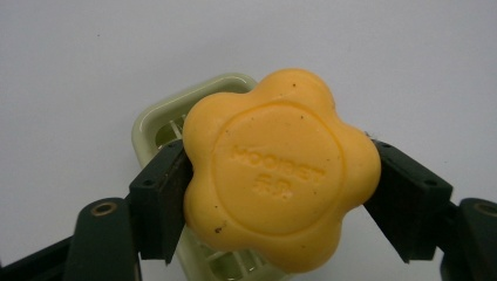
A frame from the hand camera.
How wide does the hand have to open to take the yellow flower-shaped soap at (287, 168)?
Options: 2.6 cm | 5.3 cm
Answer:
5.3 cm
